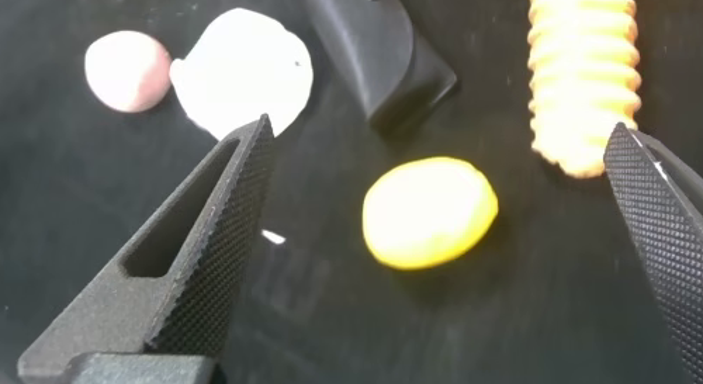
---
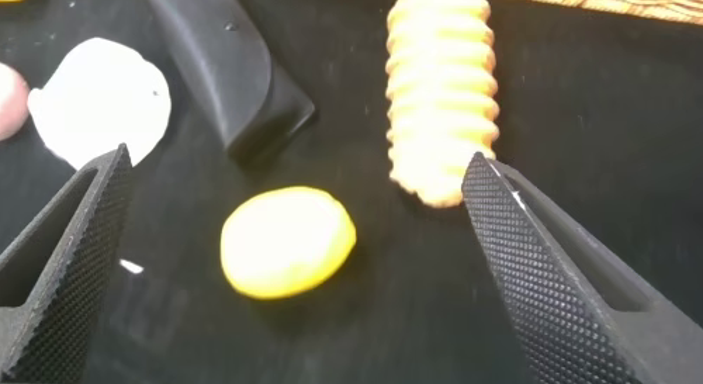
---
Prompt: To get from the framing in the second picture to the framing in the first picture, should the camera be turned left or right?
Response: Left.

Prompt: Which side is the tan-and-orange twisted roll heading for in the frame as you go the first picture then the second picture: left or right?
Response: Left.

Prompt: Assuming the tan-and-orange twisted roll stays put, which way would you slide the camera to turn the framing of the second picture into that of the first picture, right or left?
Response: Left.

